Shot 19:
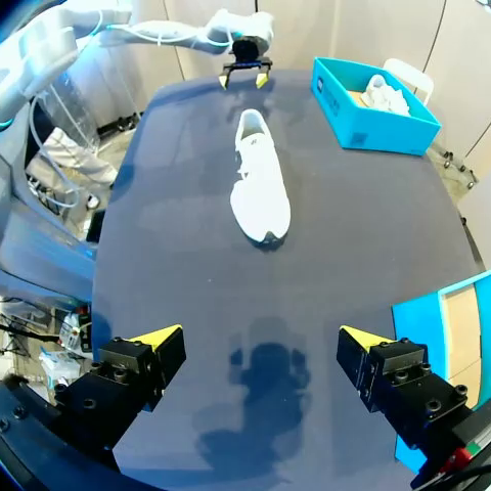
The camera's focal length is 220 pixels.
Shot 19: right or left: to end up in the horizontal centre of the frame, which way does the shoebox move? left
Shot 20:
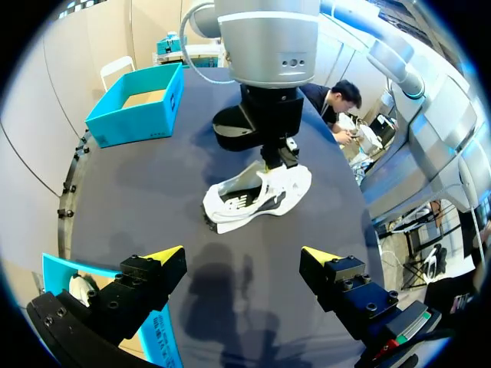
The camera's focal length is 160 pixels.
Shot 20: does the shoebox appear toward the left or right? left
